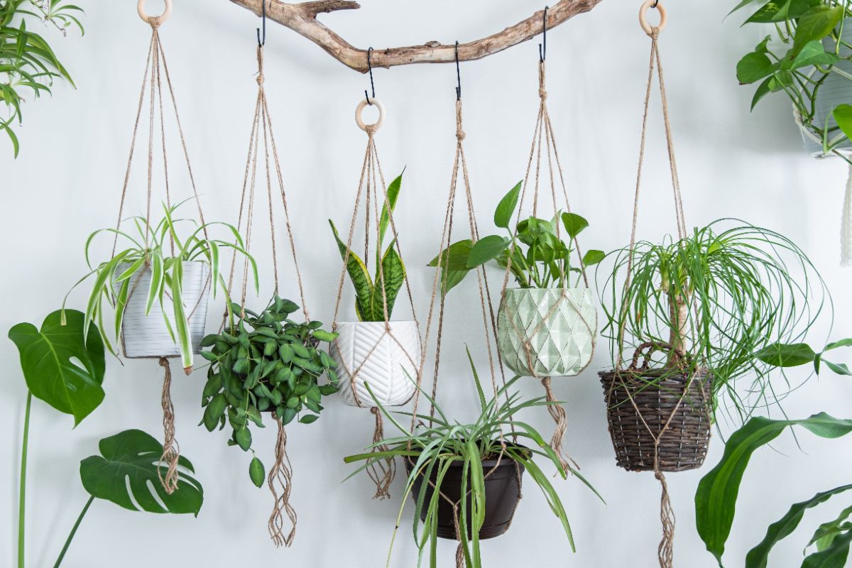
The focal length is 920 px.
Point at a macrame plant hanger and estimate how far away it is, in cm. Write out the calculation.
Pixel: (554, 174)
Edge pixels: (544, 10), (565, 470)
Size in pixels = √((565 - 544)² + (470 - 10)²) = 460 px
Actual size ≈ 69.2 cm
Depth = focal length · actual size / size in pixels = 920 · 69.2 / 460 = 138.4 cm
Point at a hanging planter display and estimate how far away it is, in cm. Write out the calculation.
Pixel: (376, 336)
Edge pixels: (373, 94), (380, 495)
Size in pixels = √((380 - 373)² + (495 - 94)²) = 401 px
Actual size ≈ 57.6 cm
Depth = focal length · actual size / size in pixels = 920 · 57.6 / 401 = 132.1 cm
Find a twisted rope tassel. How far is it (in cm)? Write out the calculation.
Pixel: (169, 434)
Edge pixels: (167, 358), (170, 493)
Size in pixels = √((170 - 167)² + (493 - 358)²) = 135 px
Actual size ≈ 19.3 cm
Depth = focal length · actual size / size in pixels = 920 · 19.3 / 135 = 131.5 cm
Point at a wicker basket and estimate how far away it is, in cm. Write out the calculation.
Pixel: (657, 414)
Edge pixels: (605, 371), (703, 457)
Size in pixels = √((703 - 605)² + (457 - 371)²) = 130 px
Actual size ≈ 17.9 cm
Depth = focal length · actual size / size in pixels = 920 · 17.9 / 130 = 126.7 cm
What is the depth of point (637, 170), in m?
1.420
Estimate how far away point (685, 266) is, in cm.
124.6
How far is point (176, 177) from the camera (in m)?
1.491
